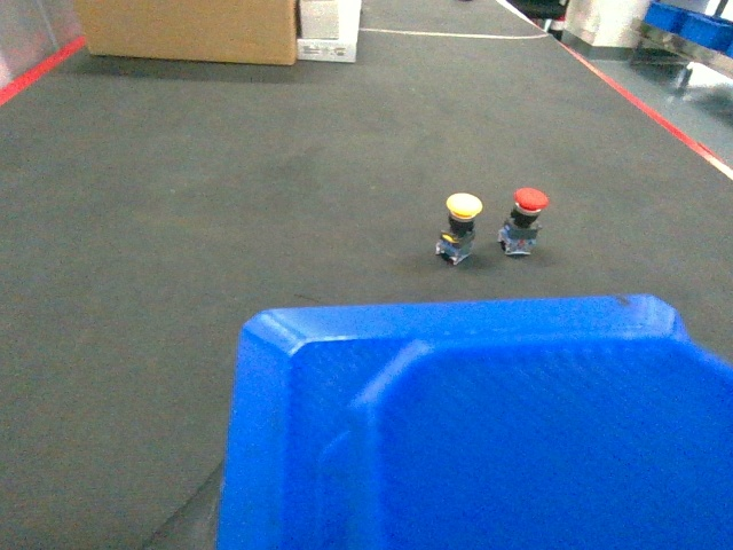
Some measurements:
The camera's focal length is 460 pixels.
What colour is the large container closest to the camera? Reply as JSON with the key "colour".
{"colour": "blue"}
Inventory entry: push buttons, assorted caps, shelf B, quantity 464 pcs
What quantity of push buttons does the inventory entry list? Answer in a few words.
464 pcs
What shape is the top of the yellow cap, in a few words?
Round, like a disc
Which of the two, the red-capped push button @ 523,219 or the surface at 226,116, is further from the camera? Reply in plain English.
The more distant is the surface at 226,116.
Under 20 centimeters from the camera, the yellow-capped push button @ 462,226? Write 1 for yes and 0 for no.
0
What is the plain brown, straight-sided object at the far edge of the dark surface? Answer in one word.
Box
